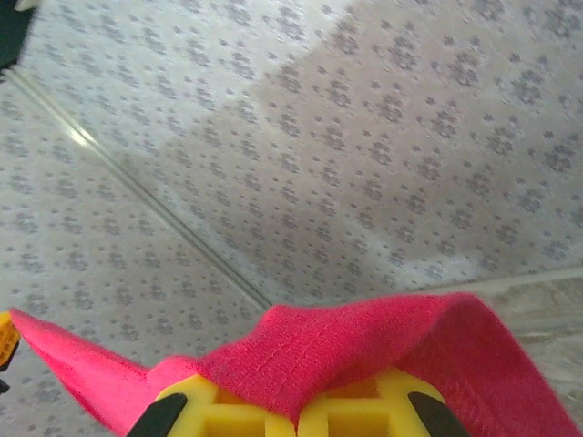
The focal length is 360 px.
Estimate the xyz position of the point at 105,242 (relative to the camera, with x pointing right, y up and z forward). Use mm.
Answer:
(-450, -57, 848)

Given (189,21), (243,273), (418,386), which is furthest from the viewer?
(243,273)

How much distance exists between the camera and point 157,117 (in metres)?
0.757

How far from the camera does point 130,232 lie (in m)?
0.897

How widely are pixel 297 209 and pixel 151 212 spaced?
0.416 m

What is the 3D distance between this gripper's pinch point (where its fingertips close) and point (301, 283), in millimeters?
929

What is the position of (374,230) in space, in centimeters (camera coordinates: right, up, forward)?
(17.6, -2.5, 76.5)

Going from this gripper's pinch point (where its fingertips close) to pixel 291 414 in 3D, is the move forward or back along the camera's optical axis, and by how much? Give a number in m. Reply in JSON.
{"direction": "back", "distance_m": 0.036}

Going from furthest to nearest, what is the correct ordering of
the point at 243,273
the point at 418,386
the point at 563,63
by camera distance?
the point at 243,273, the point at 563,63, the point at 418,386

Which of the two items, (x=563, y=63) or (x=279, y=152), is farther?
(x=279, y=152)

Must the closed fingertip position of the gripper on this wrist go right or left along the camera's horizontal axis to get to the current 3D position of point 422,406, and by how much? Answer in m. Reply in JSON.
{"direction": "right", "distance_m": 0.020}

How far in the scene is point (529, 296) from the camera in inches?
25.48

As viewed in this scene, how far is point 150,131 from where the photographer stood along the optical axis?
2.599 feet

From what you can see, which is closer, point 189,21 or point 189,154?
point 189,21

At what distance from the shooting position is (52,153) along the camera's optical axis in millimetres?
817

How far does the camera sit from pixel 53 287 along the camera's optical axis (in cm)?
74.6

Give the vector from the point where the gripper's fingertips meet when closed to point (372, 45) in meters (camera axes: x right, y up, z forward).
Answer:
(0.113, 0.286, 0.416)

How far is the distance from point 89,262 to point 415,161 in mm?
736

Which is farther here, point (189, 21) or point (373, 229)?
point (373, 229)

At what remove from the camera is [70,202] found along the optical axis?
81.7 cm

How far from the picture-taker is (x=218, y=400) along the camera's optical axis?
65mm

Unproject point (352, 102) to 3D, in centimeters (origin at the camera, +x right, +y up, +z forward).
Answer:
(9.8, 19.1, 58.1)

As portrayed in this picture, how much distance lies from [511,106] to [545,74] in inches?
2.13

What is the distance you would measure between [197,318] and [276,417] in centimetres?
97.1

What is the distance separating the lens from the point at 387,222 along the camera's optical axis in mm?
736

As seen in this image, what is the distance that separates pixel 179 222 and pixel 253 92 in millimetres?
489

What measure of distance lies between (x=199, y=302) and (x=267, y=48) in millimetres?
687
